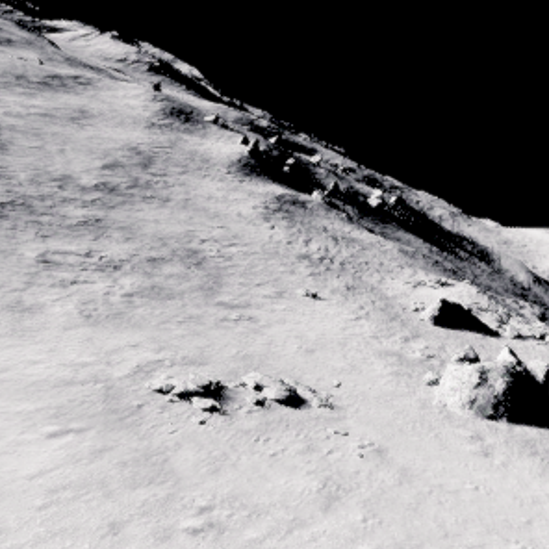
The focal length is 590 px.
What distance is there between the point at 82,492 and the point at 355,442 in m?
9.13

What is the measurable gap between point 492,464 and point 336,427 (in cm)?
517

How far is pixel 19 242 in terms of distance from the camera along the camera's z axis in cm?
3859

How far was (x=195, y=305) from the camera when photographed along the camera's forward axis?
121 feet

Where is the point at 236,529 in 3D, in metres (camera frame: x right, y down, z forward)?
(-0.85, 5.74, 13.11)

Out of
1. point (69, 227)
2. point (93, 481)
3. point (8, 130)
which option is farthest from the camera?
point (8, 130)

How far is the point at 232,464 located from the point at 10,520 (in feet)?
19.8

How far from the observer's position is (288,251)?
60.3 metres

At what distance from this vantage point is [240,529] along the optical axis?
13129mm

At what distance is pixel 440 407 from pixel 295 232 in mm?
45140

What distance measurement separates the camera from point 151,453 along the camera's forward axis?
53.6 feet

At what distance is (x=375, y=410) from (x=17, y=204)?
34.9 metres

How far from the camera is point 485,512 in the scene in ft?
50.8

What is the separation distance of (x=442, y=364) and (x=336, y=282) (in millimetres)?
20135

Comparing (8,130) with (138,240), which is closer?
(138,240)

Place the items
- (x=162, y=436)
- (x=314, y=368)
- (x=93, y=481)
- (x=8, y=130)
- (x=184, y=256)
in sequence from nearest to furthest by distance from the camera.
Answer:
(x=93, y=481) < (x=162, y=436) < (x=314, y=368) < (x=184, y=256) < (x=8, y=130)

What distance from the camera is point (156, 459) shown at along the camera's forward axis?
632 inches

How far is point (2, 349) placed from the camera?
2283 cm

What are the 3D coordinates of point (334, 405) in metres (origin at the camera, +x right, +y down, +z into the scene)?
(2.37, 5.18, 23.12)

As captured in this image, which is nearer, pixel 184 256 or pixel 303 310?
pixel 303 310

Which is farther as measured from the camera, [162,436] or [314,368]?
[314,368]

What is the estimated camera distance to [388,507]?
49.4 feet

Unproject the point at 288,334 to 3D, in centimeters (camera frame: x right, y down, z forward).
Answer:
(82, 358, 3435)
